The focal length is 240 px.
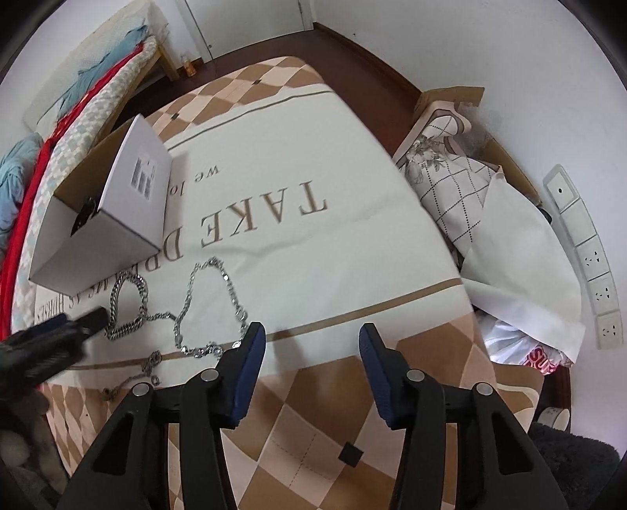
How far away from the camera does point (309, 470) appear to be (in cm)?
11.0

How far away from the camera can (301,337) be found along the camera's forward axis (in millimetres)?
138

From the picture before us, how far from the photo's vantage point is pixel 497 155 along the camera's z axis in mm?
453

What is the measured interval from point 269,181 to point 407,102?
1.018 metres

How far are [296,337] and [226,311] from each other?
0.163 feet

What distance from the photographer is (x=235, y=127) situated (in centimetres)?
21.0

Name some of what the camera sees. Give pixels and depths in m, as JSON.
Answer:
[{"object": "barcode label", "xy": [143, 179], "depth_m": 0.156}]

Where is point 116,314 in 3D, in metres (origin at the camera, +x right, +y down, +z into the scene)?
(-0.177, 0.043, 0.163)

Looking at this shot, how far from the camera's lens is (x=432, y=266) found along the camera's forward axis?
140 mm

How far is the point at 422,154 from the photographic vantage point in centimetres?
44.9

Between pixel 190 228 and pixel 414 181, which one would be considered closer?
pixel 190 228

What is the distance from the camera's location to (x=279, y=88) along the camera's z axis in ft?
0.743

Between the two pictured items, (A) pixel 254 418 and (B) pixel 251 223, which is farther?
(B) pixel 251 223

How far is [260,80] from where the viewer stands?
242 mm

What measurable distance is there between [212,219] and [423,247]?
0.504 feet

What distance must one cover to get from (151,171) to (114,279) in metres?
0.108

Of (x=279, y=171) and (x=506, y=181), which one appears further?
(x=506, y=181)

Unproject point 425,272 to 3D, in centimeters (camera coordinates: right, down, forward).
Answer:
(7.1, 0.3, 14.0)
